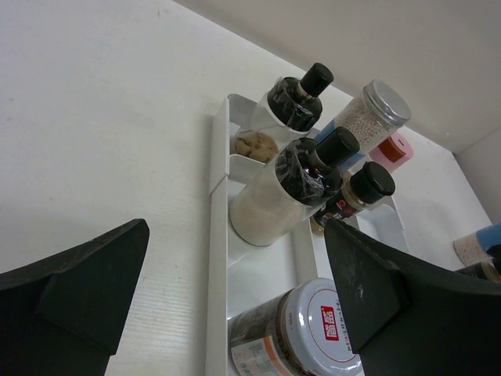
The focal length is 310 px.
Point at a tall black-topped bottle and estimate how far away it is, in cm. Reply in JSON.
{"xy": [287, 111], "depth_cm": 30.3}
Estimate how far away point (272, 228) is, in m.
0.29
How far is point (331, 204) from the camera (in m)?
0.34
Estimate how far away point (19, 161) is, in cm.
25.0
